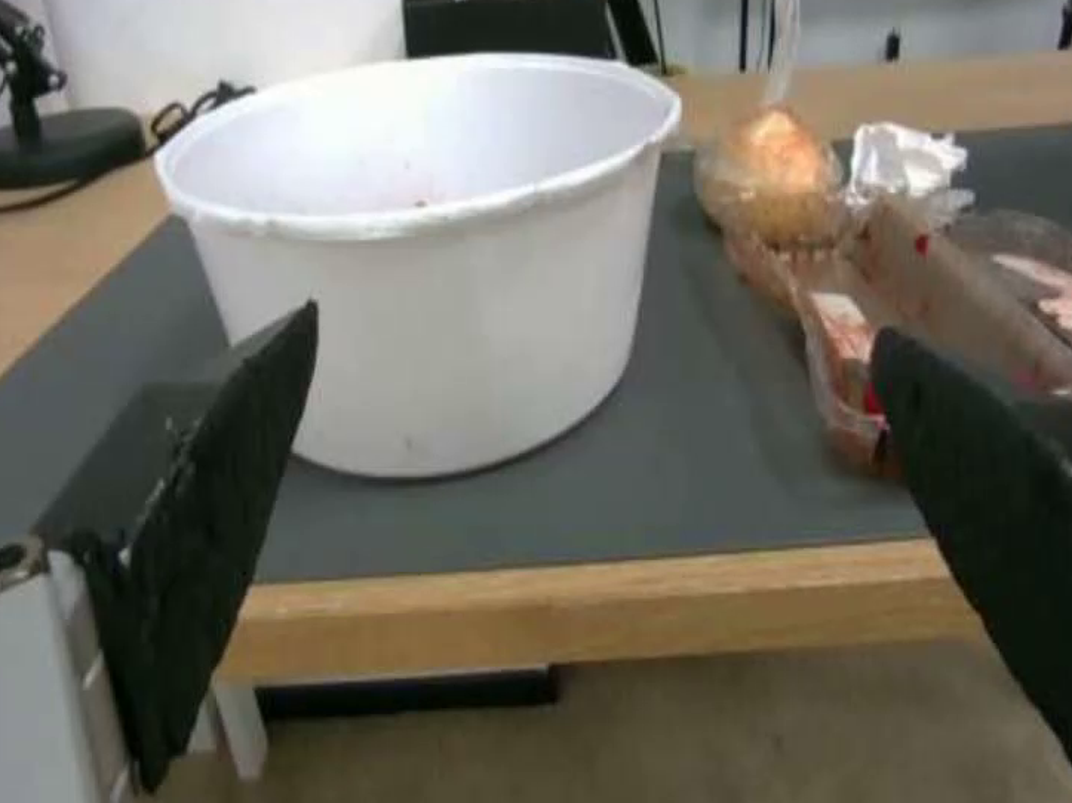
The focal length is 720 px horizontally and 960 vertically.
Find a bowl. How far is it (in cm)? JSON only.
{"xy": [435, 245], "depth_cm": 23.9}
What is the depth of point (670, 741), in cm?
111.1
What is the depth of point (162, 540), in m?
0.081
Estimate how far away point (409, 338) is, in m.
0.256
